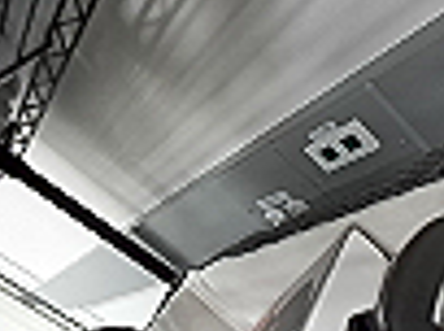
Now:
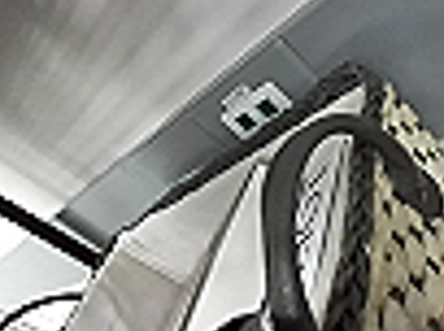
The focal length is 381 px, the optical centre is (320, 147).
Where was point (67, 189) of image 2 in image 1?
[143, 205]
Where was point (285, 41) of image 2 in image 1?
[375, 84]
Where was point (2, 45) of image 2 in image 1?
[104, 77]
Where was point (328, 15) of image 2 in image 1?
[421, 63]
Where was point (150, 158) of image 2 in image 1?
[228, 183]
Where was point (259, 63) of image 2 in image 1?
[347, 102]
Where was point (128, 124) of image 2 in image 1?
[208, 148]
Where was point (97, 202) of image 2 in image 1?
[173, 220]
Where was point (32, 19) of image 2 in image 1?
[135, 56]
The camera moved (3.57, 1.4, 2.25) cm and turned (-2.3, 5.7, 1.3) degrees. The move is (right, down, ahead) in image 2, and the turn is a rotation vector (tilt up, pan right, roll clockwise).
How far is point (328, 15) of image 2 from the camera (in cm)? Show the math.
Same point in image 1: (421, 63)
Lens distortion: small
Without the rotation = (421, 63) rotated by (2.3, -5.7, -1.3) degrees = (380, 47)
Disparity in x = 380 − 328 = 52 px
Pixels from centre = 380 − 320 = 60 px
Depth = (focal length × move right − pixels from centre × move ahead) / disparity = (381 × 3.57 − 60 × 2.25) / 52 = (1360.17 − 135) / 52 = 1225.17 / 52 = 23.6 cm
